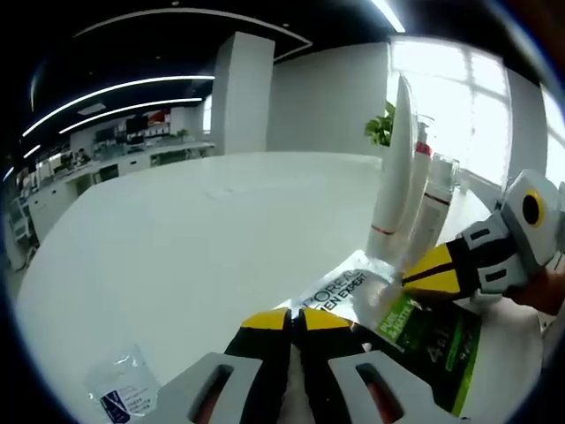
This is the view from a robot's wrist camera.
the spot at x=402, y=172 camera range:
0.14 m
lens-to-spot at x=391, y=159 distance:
0.15 m
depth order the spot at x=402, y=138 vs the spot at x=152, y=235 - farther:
The spot at x=152, y=235
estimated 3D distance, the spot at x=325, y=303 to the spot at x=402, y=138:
0.15 m
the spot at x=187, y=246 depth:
0.17 m
